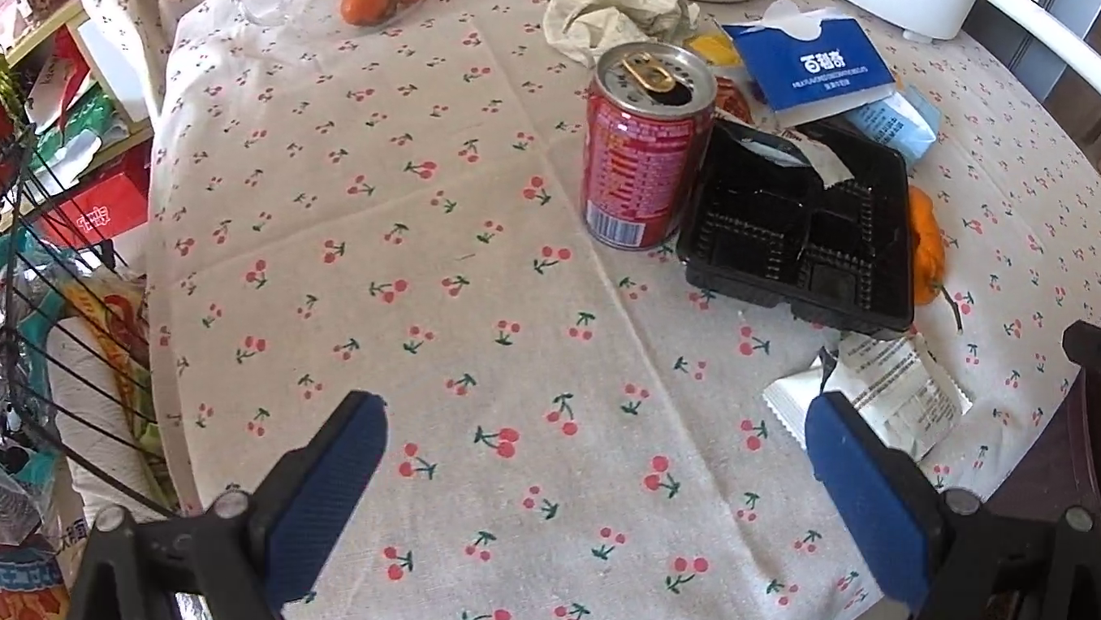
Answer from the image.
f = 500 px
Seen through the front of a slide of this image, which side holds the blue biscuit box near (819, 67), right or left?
right
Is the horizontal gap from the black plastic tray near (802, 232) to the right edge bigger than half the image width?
no
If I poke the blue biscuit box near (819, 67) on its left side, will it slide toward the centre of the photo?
no
